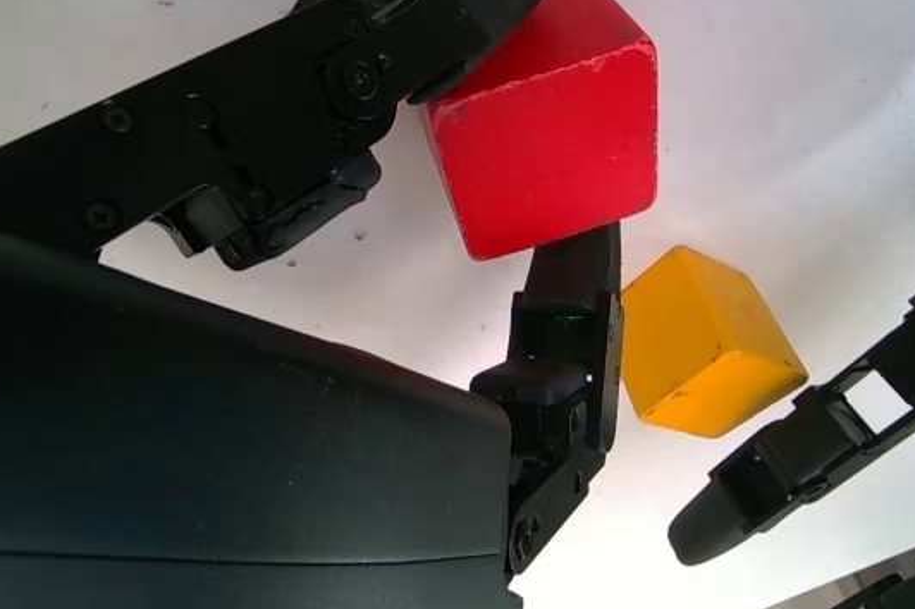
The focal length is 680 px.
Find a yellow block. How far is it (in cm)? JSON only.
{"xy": [709, 358], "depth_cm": 22.4}
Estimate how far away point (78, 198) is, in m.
0.072
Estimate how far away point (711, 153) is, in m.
0.219
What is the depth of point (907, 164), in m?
0.237
